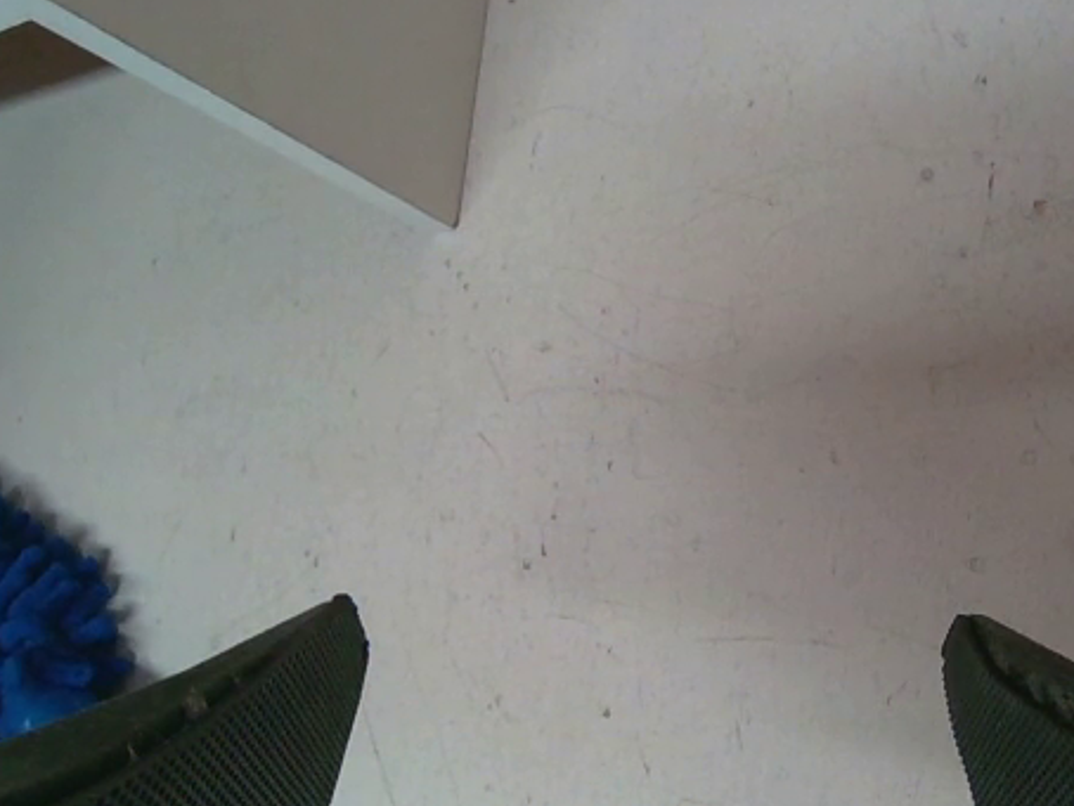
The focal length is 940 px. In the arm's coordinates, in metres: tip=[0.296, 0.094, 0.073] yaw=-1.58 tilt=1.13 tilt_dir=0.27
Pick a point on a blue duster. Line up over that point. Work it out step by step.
Blue duster: pixel (15, 651)
Going straight down, the gripper lands at: (803, 647)
Offset right in the picture ~ -0.268 m
Offset up in the picture ~ 0.000 m
Picture right, in the arm's axes = (cos(yaw), sin(yaw)) = (cos(-1.58), sin(-1.58)) = (-0.009, -1.000)
Picture up, in the arm's axes = (-sin(yaw), cos(yaw)) = (1.000, -0.009)
Move = offset right * picture right + offset up * picture up = -0.268 * (-0.009, -1.000) + 0.000 * (1.000, -0.009) = (0.002, 0.268) m
Target = tip + move = (0.296, 0.094) + (0.002, 0.268) = (0.298, 0.362) m
Distance to move = sqrt(0.002**2 + 0.268**2) = 0.268 m
Lined up before the move (within 0.02 m)? 0.268 >= 0.02, so no
